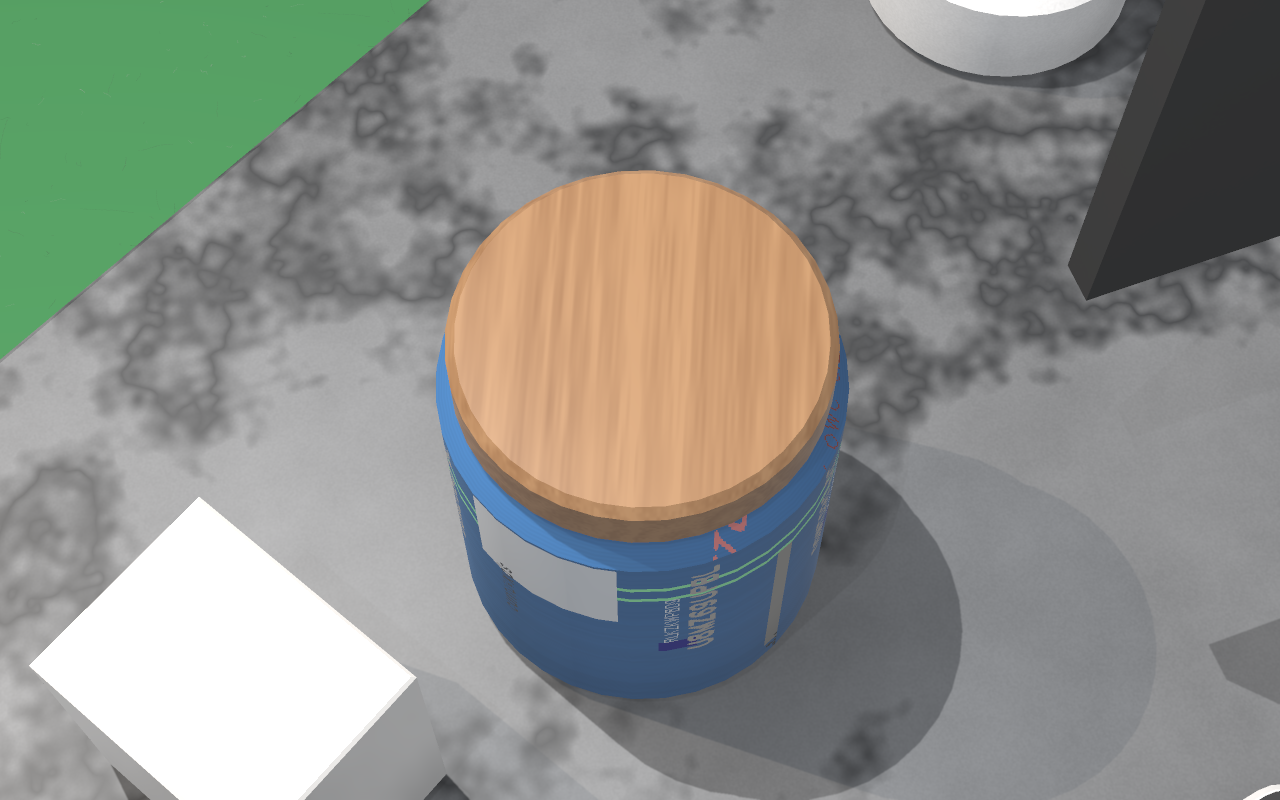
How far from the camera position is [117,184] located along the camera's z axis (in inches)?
51.24

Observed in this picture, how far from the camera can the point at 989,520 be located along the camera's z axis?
1.675ft

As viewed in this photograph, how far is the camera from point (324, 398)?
0.525m

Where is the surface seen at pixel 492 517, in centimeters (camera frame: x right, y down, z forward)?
(-3.0, 2.4, 41.8)

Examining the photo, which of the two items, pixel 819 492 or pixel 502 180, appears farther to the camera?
pixel 502 180

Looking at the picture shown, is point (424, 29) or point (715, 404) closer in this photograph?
point (715, 404)

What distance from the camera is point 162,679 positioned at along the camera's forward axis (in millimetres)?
418

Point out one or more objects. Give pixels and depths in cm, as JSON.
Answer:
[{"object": "jar", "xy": [642, 429], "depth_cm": 40.2}]

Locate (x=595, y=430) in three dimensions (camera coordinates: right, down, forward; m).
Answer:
(-0.009, 0.006, 0.402)

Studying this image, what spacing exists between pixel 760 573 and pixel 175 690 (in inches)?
4.78

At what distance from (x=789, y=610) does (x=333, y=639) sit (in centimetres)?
11.3

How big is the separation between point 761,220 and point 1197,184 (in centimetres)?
9.7

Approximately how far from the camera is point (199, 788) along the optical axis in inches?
16.07

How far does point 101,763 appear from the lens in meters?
0.484

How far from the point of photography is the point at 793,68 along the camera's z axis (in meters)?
0.569

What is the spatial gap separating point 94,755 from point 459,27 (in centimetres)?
22.1

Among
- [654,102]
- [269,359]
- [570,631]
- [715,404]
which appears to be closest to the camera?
[715,404]

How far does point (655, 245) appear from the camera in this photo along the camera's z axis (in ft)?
1.379
